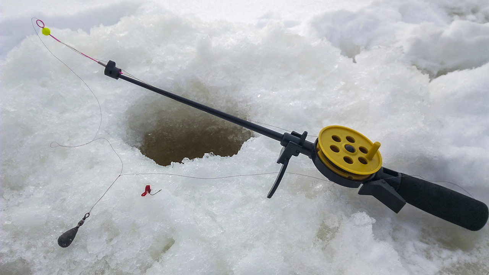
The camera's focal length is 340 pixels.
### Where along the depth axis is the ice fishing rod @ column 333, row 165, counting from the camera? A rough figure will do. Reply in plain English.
Roughly 284 mm.

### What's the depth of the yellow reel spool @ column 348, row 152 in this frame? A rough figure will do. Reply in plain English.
I'd say 296 mm.

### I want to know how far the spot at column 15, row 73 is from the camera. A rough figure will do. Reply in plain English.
Somewhere near 370 mm.

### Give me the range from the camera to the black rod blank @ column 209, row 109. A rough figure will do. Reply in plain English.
That's 301 mm.

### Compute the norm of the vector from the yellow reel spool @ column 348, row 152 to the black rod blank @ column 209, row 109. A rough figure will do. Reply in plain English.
129 mm or so.

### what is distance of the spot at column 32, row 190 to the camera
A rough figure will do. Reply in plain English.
309 mm.

